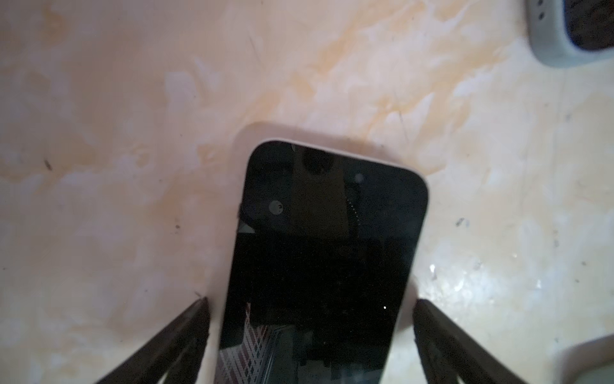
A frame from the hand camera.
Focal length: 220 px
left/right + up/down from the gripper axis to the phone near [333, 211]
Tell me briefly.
Move the gripper 1.0 centimeters right and 4.0 centimeters up.
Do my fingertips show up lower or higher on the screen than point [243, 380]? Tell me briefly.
In the image, the fingertips appear higher than point [243, 380].
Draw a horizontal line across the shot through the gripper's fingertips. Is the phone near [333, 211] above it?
Yes.
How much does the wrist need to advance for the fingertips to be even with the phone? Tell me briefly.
1.5 centimeters forward.
